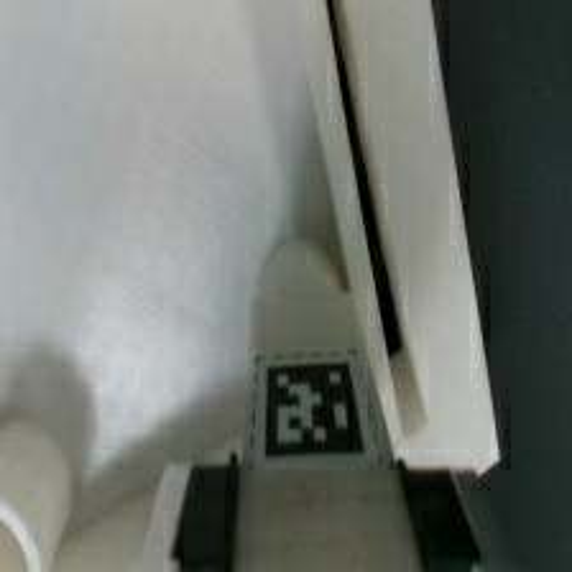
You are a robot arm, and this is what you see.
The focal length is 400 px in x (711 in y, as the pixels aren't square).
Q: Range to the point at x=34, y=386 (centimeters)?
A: 14.7 cm.
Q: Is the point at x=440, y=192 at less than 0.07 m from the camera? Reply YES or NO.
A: NO.
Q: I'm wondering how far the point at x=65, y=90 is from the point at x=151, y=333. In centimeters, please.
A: 5.2 cm.
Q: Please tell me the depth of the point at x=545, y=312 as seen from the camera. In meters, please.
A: 0.154 m.
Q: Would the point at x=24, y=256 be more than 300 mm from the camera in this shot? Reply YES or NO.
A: NO.
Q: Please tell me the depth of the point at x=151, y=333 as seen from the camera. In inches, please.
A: 5.7 in.
